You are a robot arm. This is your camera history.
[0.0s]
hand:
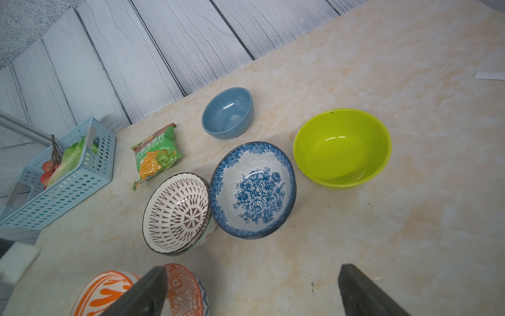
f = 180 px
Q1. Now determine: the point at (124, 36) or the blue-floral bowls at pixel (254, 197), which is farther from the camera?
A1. the point at (124, 36)

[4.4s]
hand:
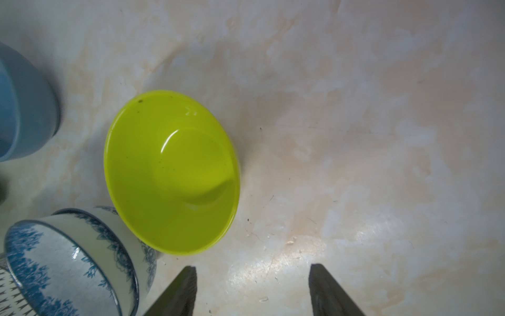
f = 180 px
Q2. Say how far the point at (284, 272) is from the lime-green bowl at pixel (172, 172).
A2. 14.2 centimeters

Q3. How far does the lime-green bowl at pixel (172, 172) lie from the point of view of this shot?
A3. 17.3 centimeters

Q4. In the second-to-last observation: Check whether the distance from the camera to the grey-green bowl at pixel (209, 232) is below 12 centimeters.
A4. no

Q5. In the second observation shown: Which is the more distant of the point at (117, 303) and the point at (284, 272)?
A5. the point at (284, 272)

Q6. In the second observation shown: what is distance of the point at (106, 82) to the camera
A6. 18.9 centimeters

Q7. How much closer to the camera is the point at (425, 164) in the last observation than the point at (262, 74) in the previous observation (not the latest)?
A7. 29.8 centimeters

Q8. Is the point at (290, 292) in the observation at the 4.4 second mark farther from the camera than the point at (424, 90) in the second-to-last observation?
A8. no

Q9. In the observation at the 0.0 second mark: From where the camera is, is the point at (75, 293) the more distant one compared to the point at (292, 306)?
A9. yes

